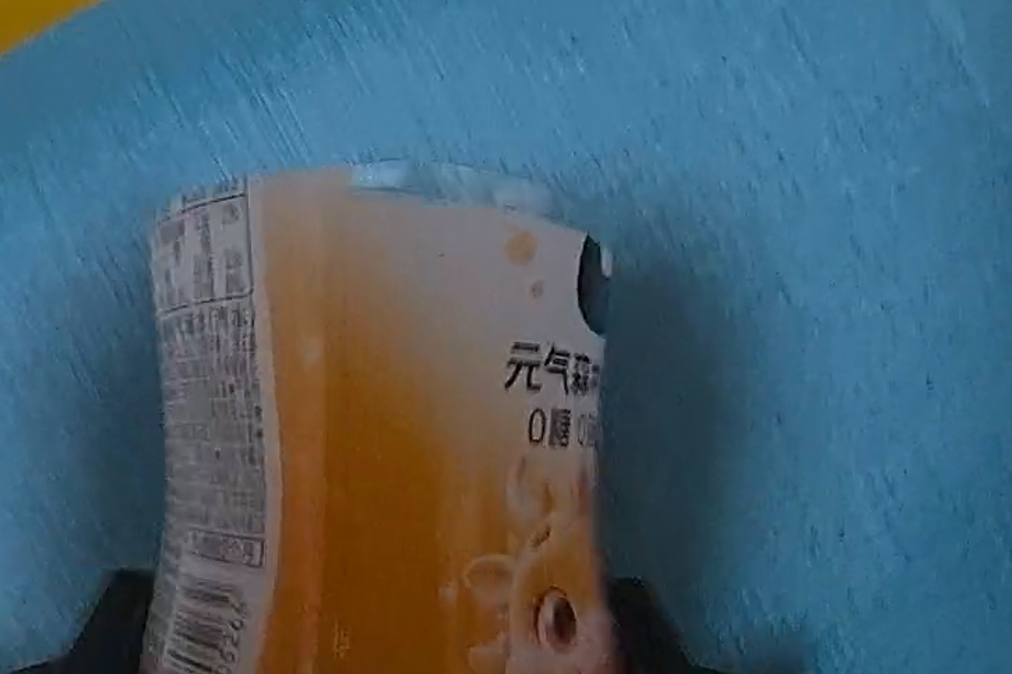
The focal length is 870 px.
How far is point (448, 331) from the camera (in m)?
0.082
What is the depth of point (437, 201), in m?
0.082
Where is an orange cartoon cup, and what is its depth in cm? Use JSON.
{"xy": [376, 671], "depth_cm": 7.8}
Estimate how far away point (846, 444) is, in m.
0.139
